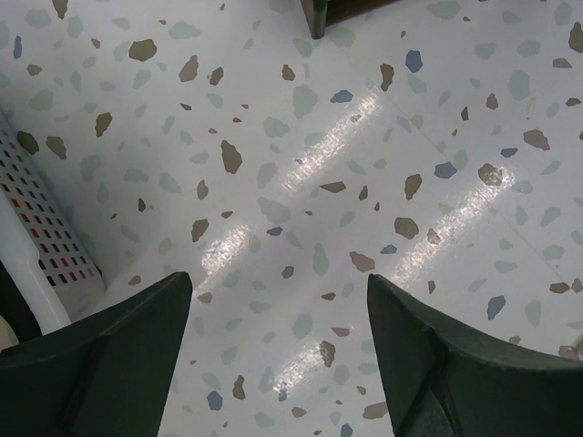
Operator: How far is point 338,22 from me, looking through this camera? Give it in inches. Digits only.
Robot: 9.9
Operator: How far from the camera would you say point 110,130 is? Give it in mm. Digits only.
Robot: 265
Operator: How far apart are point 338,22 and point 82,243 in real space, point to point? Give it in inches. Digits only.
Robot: 10.0
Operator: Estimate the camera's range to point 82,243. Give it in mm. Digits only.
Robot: 271
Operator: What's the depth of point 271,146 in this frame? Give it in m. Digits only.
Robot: 0.261
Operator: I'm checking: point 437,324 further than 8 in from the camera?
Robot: No.
